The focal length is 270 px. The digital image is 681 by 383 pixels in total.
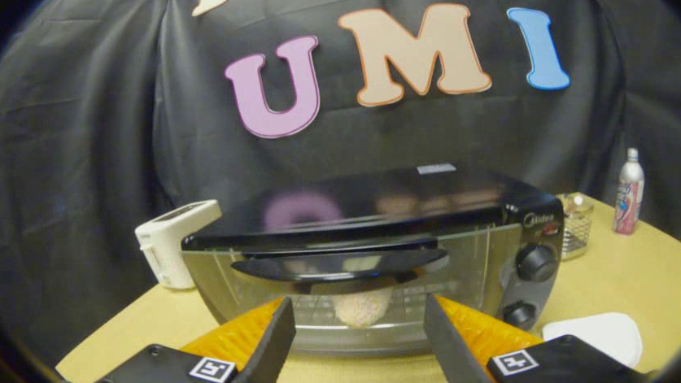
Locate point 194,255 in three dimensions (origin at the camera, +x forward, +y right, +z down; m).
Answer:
(0.212, -0.136, 0.066)

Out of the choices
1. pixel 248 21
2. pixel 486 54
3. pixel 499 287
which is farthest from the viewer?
pixel 248 21

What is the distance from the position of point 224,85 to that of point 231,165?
28.8 cm

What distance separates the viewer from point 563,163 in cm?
56.1

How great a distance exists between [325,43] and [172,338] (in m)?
0.821

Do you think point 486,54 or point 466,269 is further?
point 486,54

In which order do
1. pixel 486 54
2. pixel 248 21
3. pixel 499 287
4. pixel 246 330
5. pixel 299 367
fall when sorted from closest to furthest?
pixel 246 330 < pixel 499 287 < pixel 299 367 < pixel 486 54 < pixel 248 21

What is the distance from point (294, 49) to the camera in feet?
2.059

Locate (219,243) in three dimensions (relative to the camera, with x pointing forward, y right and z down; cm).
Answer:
(21.3, -10.7, 5.1)

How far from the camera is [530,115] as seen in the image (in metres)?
0.551

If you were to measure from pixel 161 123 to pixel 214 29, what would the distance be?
41.4cm

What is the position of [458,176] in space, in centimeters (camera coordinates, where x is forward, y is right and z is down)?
(28.6, 13.6, -2.0)

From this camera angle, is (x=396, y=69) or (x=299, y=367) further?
(x=396, y=69)

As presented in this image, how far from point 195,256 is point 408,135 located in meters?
0.574

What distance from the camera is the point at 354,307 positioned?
0.220 metres

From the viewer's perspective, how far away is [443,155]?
2.094ft

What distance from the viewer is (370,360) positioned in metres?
0.246

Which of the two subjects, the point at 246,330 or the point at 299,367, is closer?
the point at 246,330

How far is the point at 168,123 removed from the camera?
2.516 ft

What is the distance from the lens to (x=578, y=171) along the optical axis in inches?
21.76

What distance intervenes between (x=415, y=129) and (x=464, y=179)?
404 mm

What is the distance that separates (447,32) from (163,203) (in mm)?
1062

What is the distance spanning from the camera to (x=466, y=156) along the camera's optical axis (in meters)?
0.627
